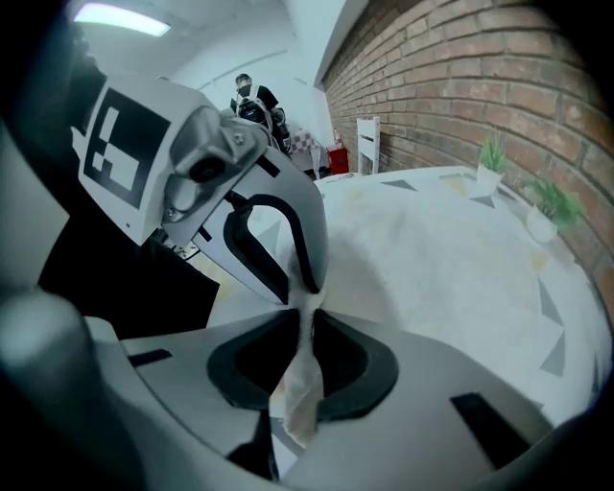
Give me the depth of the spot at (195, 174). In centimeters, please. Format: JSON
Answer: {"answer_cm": 7.0}
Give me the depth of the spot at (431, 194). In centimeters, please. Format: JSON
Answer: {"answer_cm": 20.5}
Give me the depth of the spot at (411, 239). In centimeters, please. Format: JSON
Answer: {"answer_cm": 15.4}
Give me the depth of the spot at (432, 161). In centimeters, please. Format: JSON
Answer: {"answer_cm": 39.6}
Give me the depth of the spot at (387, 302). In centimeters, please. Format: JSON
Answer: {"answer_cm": 11.4}
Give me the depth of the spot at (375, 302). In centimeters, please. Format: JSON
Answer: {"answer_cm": 11.7}
